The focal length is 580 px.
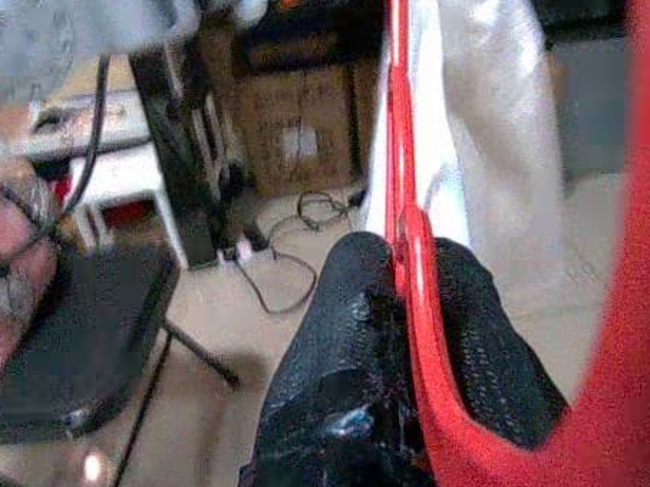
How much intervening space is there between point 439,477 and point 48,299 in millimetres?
976

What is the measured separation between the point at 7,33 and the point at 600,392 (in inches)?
10.17

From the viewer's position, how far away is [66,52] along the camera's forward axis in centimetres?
25.1

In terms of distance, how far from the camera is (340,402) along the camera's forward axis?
6.1cm

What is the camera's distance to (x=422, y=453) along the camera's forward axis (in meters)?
0.062

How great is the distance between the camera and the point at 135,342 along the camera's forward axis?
2.833ft

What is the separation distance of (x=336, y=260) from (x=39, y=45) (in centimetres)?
21.4

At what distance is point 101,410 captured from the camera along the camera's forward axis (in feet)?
2.607

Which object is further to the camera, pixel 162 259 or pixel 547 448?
pixel 162 259

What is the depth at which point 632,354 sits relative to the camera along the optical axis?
52mm

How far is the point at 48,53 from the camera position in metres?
0.247

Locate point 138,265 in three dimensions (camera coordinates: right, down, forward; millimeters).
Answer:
(-305, 33, 966)

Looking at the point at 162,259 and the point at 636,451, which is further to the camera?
the point at 162,259

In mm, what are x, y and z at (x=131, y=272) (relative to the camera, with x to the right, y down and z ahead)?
(-313, 45, 955)

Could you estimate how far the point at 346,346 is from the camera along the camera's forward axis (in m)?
0.066

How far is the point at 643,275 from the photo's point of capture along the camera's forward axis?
51 millimetres

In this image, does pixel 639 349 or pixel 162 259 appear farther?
pixel 162 259

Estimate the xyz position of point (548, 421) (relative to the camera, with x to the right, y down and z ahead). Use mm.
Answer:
(25, 20, 64)
